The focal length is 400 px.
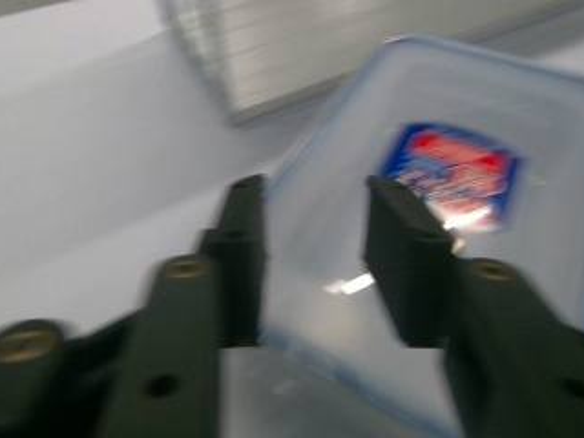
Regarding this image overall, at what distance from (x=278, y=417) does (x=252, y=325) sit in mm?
107

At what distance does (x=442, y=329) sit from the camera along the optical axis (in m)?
0.084

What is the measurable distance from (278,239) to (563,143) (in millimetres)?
141

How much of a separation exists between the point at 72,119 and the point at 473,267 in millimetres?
299

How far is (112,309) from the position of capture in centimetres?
20.2

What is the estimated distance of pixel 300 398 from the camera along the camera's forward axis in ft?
0.576

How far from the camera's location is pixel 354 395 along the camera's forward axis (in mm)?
175

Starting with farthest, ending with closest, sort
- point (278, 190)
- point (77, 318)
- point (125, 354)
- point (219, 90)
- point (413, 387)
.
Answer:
point (219, 90), point (278, 190), point (77, 318), point (413, 387), point (125, 354)

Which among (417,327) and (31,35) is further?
(31,35)

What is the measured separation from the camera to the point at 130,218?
0.774 feet

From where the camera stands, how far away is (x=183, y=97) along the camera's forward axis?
0.300m

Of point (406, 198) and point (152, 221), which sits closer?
point (406, 198)

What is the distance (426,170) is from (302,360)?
102 mm

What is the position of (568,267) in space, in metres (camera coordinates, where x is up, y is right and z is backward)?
(-0.025, 0.144, -0.206)

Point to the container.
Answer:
[566, 181]

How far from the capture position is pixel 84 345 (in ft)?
0.218

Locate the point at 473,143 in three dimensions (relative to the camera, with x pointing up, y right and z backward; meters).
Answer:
(0.031, 0.075, -0.164)

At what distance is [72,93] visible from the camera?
0.305 meters
